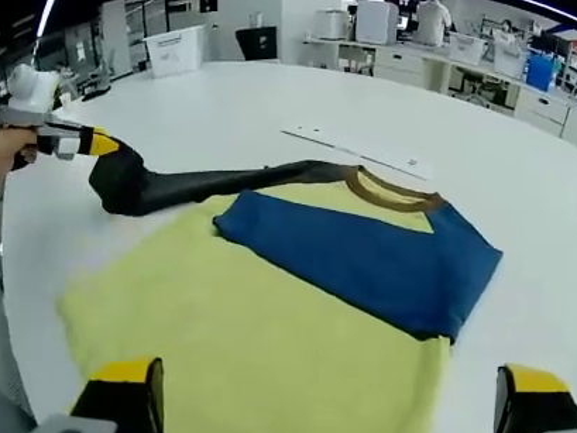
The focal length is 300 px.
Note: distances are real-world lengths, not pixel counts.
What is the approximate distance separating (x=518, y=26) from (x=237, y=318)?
7.031 meters

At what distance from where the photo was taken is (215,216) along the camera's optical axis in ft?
1.151

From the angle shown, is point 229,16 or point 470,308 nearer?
point 470,308

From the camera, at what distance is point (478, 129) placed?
0.593 m

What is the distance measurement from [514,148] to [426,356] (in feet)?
1.873

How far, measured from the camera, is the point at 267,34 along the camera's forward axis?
2353mm

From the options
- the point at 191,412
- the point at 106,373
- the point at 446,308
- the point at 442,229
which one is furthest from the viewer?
the point at 442,229

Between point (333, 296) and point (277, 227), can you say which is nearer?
point (333, 296)

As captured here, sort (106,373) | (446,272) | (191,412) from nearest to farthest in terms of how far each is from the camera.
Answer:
1. (106,373)
2. (191,412)
3. (446,272)

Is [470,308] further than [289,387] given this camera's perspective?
Yes

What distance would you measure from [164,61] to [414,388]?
150.9cm

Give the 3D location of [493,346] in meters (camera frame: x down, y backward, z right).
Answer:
(0.115, -0.197, 0.176)

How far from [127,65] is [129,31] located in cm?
75.8

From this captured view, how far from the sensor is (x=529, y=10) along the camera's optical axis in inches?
133.39

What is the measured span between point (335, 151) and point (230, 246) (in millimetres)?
263

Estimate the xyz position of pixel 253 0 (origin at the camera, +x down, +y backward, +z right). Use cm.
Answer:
(-213.4, -237.6, -42.2)

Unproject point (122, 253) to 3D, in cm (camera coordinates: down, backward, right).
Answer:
(4.2, -31.9, -20.3)

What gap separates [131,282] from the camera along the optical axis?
0.920 ft

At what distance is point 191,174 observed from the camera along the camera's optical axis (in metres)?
0.451

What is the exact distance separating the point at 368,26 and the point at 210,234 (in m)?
2.380

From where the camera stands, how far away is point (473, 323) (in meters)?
0.219

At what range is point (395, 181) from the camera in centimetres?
40.9

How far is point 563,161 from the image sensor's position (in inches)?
18.93
